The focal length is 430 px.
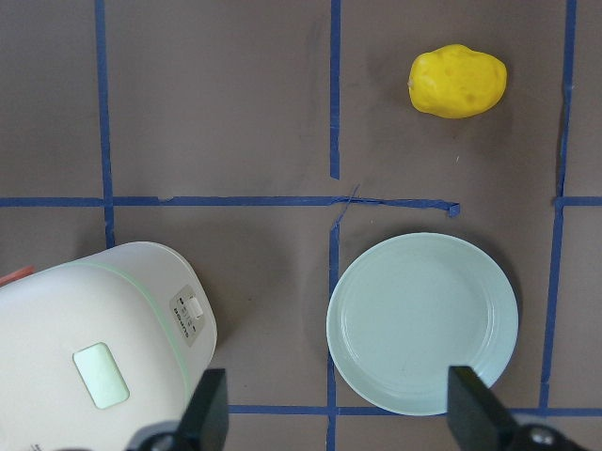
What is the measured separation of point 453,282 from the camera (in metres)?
0.463

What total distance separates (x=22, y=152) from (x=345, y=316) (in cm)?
39.0

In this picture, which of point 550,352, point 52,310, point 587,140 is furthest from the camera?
point 550,352

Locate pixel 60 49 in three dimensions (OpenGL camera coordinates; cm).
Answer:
(-25.6, 18.1, -45.1)

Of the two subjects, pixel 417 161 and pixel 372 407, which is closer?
pixel 417 161

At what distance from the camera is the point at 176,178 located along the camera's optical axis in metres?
0.466

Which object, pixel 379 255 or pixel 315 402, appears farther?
pixel 315 402

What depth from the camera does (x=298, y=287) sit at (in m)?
0.478

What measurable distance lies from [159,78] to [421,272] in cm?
34.3

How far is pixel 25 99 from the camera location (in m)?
0.458

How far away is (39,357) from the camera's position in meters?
0.299

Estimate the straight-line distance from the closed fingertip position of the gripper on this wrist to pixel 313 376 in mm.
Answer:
350

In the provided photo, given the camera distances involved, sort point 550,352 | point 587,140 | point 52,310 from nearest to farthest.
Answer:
point 52,310
point 587,140
point 550,352

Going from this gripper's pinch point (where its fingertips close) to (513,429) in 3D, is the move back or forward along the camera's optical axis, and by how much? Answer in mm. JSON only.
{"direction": "back", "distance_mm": 49}

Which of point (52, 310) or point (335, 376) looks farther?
point (335, 376)

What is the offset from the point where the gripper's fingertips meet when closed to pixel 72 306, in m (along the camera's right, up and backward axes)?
(-0.173, 0.002, -0.141)

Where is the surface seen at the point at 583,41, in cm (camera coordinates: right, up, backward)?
(28.0, 18.3, -43.6)

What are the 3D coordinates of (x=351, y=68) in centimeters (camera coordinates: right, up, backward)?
(4.6, 15.9, -44.6)

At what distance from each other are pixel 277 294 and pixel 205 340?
0.102 meters

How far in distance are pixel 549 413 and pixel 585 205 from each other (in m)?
0.238

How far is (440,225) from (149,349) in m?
0.311

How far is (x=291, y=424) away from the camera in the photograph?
0.498m

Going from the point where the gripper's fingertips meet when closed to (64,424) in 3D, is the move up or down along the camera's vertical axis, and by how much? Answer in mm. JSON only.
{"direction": "down", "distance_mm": 83}

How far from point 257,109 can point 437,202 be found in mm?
214

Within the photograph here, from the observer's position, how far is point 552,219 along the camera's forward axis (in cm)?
46.1

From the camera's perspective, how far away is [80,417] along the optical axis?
30.4 cm

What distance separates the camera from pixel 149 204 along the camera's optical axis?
0.470 metres
